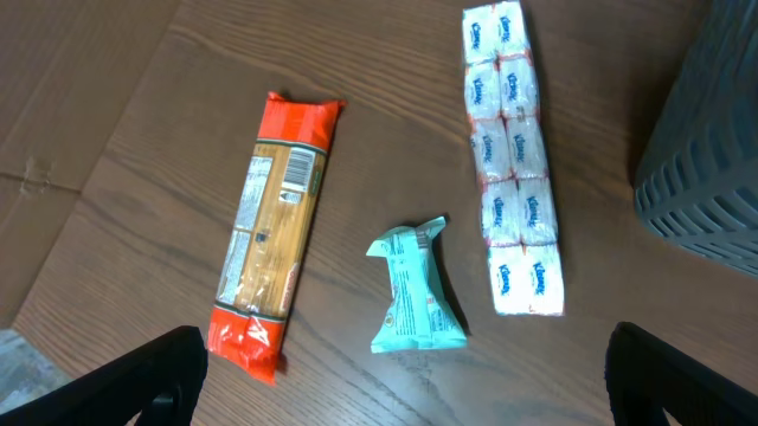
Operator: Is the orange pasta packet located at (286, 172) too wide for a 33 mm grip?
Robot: Yes
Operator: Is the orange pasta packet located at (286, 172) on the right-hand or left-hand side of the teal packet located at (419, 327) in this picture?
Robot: Left
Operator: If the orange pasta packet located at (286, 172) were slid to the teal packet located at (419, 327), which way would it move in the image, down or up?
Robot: Down
